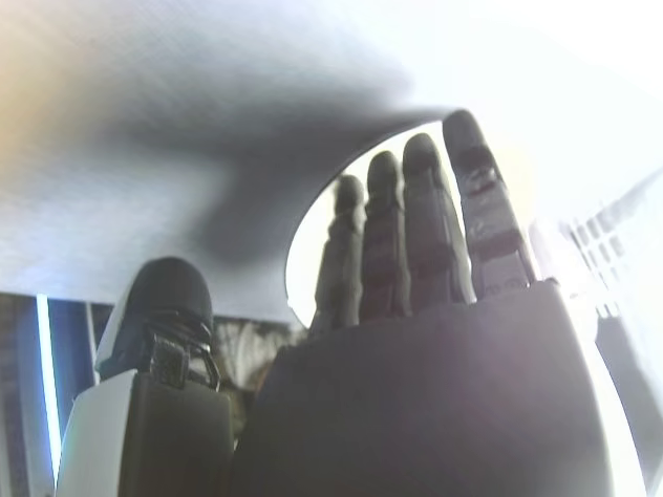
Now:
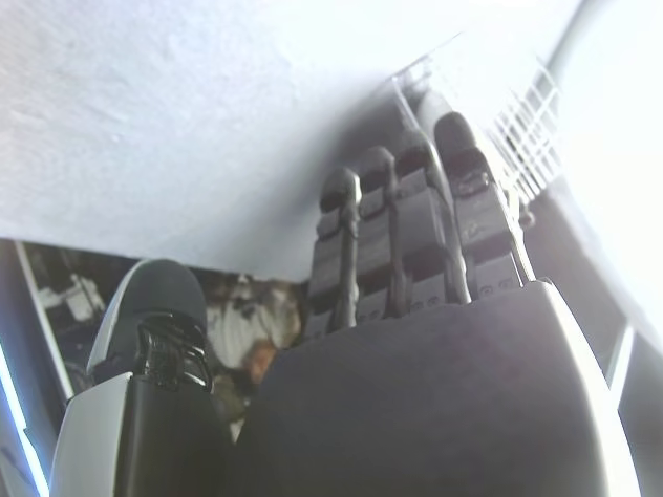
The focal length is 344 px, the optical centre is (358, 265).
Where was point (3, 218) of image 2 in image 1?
[99, 290]
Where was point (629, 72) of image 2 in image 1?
out of view
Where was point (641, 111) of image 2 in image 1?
out of view
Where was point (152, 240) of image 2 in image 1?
[220, 301]
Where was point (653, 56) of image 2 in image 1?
out of view
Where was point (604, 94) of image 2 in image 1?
out of view
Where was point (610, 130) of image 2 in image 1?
out of view
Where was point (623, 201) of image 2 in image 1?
out of view
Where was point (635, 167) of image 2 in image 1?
out of view
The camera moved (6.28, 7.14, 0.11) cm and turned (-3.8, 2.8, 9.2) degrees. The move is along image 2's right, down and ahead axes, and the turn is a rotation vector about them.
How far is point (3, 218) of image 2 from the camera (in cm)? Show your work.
Same point in image 1: (99, 290)
Lens distortion: too large to triangulate
Depth by eye ≈ 25.8 cm
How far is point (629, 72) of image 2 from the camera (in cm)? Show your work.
Same point in image 1: out of view, so can't triangulate
Depth by eye ≈ 41.9 cm
